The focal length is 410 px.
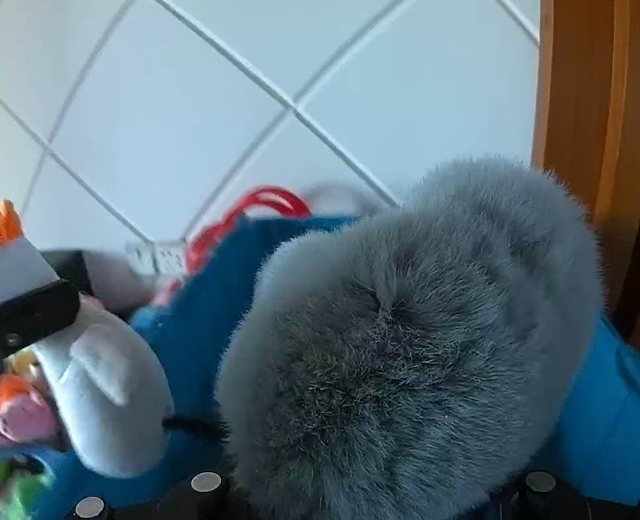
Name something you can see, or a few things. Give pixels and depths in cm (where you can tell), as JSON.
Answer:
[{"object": "blue box", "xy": [634, 428]}, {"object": "goose", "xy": [103, 388]}, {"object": "grey furry plush toy", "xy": [402, 368], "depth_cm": 5.8}]

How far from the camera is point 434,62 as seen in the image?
64.3cm

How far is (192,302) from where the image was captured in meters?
0.370

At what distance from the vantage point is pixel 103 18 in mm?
649

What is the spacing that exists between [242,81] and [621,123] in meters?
0.658

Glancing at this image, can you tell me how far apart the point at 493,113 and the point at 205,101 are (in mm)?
530

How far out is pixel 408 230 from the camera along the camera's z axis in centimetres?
7.0

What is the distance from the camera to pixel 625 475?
0.678ft

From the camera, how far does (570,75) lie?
517 mm

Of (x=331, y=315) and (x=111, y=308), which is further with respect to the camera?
(x=111, y=308)

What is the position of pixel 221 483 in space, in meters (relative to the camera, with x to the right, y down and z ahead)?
(-0.021, 0.044, 0.072)

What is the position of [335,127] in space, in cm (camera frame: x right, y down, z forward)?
(2.3, -24.1, 71.3)

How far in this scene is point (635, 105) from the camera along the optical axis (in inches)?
18.95

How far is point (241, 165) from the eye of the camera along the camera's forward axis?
29.90 inches

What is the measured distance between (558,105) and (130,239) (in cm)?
87.5

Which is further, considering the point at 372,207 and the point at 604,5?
the point at 372,207

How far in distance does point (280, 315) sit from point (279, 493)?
3.0 cm

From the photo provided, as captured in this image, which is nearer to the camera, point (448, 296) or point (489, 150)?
point (448, 296)
